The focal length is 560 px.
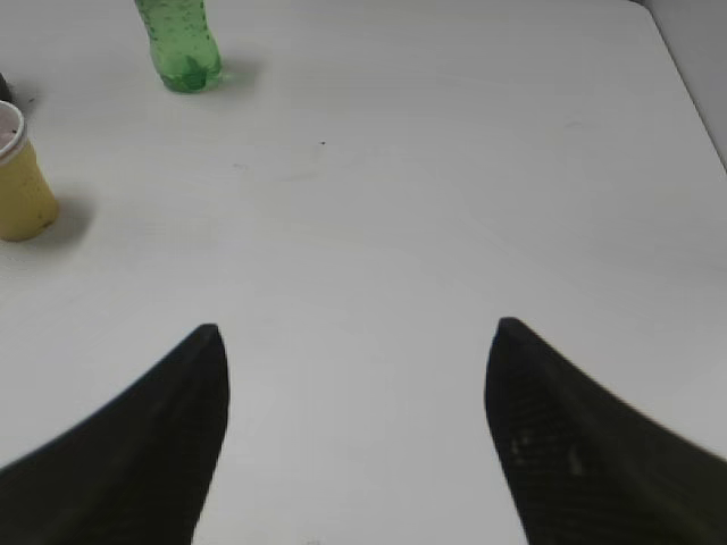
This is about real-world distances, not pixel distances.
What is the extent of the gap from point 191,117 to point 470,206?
10.28 inches

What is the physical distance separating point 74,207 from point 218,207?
0.365ft

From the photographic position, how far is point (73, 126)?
493mm

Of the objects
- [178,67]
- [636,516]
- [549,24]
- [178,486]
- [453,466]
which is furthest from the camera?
[549,24]

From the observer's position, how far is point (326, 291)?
390 millimetres

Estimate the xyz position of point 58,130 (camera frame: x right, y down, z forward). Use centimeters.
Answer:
(-26.8, -10.7, 49.0)

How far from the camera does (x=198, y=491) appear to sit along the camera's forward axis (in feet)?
0.33

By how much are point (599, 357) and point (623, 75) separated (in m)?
0.31

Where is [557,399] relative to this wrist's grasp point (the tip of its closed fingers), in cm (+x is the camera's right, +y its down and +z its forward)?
(3.1, -0.2, -3.3)

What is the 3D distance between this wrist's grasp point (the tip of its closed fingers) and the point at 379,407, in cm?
23.0

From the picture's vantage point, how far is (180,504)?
0.09 meters

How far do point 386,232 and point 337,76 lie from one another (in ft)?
0.64

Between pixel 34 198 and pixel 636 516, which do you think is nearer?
pixel 636 516

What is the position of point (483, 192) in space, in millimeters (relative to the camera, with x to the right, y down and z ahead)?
(94, -48, 445)

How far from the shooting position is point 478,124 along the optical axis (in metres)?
0.49

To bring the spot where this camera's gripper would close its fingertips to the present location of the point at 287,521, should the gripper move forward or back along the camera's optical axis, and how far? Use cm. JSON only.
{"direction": "forward", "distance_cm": 18.2}

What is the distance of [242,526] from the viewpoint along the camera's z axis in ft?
0.99

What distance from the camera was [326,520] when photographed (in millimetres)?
303

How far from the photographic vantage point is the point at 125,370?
35.5 cm

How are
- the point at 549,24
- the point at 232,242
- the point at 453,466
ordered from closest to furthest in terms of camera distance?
the point at 453,466 < the point at 232,242 < the point at 549,24

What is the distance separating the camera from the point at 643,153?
1.541 feet

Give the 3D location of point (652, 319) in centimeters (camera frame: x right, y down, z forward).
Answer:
(19.1, 4.5, 37.5)

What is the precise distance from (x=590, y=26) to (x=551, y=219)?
0.28 m

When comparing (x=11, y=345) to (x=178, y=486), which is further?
(x=11, y=345)

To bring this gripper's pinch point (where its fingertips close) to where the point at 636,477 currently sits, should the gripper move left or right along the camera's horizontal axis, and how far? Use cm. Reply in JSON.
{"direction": "right", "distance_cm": 3.3}

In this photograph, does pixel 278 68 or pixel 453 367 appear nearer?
pixel 453 367

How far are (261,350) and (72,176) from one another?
0.23 metres
